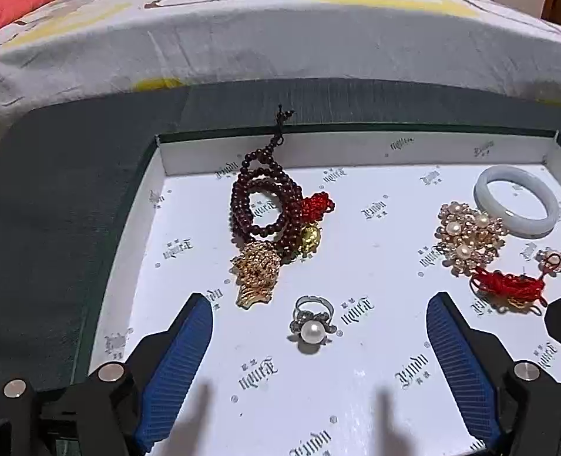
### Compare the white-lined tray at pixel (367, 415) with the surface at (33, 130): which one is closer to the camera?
Going with the white-lined tray at pixel (367, 415).

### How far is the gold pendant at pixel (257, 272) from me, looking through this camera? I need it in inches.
The camera is 7.3 inches from the gold pendant at pixel (257, 272).

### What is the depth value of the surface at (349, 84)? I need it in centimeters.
About 38.8 centimeters from the camera.

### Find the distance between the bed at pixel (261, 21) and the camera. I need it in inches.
Roughly 15.5 inches.

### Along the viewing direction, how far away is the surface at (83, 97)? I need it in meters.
It's about 0.441 meters away.

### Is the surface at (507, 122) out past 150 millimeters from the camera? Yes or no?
Yes

